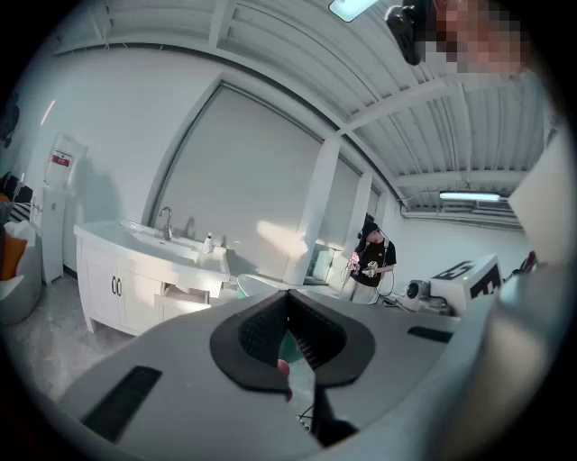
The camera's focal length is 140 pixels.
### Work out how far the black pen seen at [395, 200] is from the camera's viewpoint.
No black pen in view

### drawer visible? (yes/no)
Yes

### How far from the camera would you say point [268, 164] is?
4.6 feet

